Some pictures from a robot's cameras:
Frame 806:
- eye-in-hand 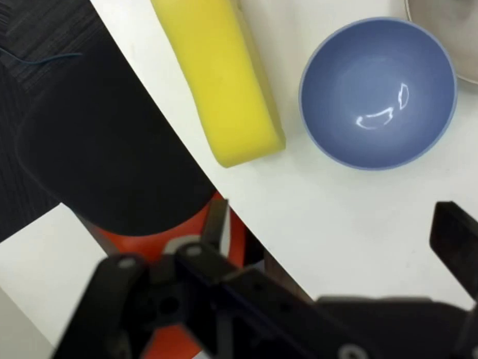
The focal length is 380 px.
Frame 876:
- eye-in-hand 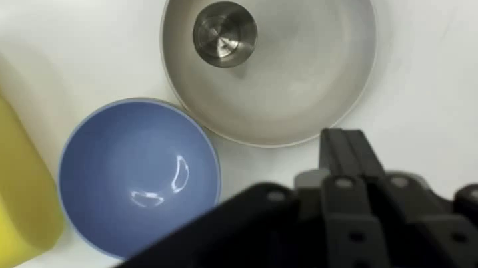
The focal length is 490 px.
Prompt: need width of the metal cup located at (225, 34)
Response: The metal cup located at (225, 34): about 6 cm.

